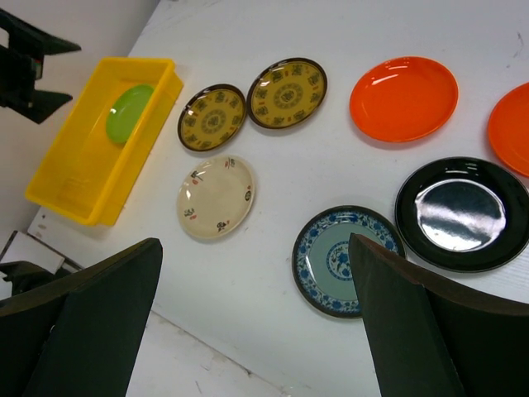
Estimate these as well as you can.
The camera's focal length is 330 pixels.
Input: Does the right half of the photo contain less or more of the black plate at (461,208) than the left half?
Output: more
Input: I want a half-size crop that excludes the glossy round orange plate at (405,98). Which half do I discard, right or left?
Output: right
